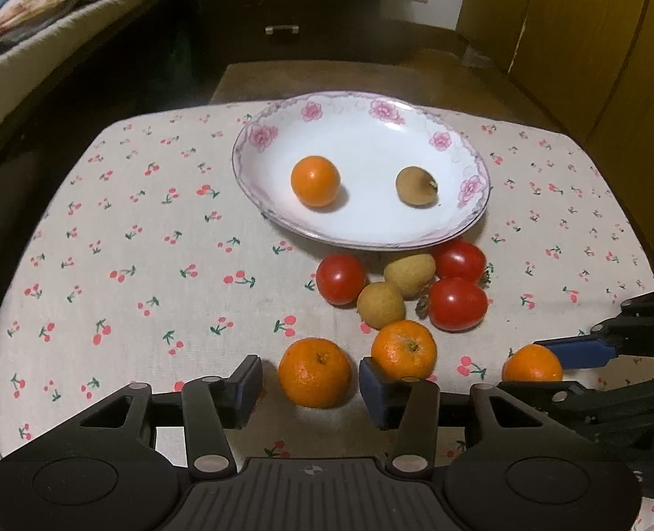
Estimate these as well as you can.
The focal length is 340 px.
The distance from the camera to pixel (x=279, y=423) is 6 inches.
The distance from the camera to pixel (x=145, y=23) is 19 inches.
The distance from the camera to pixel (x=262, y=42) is 32 inches.
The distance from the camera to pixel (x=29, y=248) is 8 inches.
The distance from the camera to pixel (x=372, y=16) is 31 inches.
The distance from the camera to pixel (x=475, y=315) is 7 inches.
